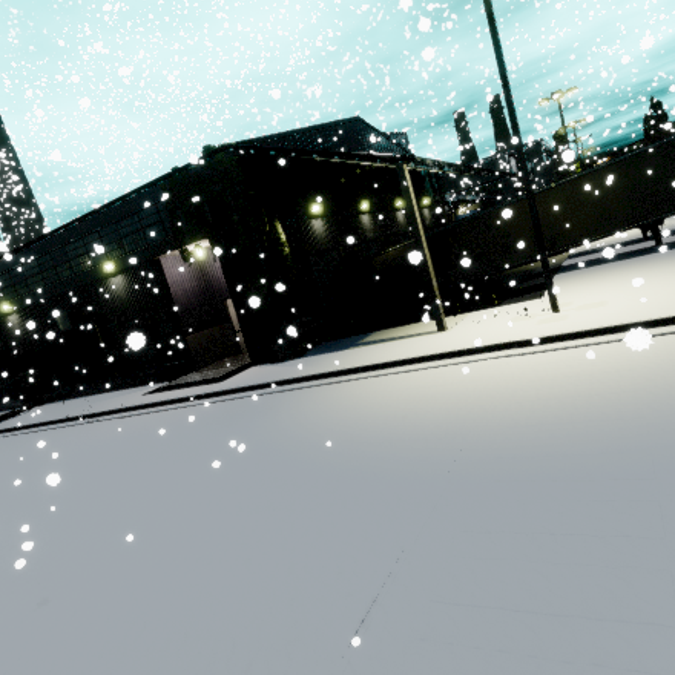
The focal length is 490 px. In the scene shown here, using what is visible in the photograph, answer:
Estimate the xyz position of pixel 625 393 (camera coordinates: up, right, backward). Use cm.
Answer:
(-87, 449, -758)

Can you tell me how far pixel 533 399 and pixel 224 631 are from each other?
19.7ft

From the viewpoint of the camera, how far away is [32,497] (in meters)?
11.1

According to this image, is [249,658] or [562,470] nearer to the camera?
[249,658]

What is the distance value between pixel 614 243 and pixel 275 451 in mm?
24581

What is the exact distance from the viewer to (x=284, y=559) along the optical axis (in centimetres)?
572

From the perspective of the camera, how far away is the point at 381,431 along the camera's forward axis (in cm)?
892

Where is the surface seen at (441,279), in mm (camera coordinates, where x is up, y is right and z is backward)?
(2738, 4939, -23244)

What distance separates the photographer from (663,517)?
15.0 feet

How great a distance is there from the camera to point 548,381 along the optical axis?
29.7 ft

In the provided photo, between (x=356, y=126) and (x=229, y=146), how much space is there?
38.6ft

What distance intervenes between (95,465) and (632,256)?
2037 cm

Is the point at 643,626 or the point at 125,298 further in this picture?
the point at 125,298

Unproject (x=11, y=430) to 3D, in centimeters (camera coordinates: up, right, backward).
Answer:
(-399, -1399, -2141)

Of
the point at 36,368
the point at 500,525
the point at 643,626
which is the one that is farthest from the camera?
the point at 36,368

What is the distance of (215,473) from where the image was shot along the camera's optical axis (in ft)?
30.4

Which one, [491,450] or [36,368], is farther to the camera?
[36,368]

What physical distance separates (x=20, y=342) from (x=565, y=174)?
254 ft

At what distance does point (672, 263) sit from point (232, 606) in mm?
16908

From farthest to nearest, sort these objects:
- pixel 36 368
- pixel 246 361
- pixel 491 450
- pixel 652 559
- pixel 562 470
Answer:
pixel 36 368 → pixel 246 361 → pixel 491 450 → pixel 562 470 → pixel 652 559

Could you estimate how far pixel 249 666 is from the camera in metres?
4.24

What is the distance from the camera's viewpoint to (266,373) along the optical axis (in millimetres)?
16797

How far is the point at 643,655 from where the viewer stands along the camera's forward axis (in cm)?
330
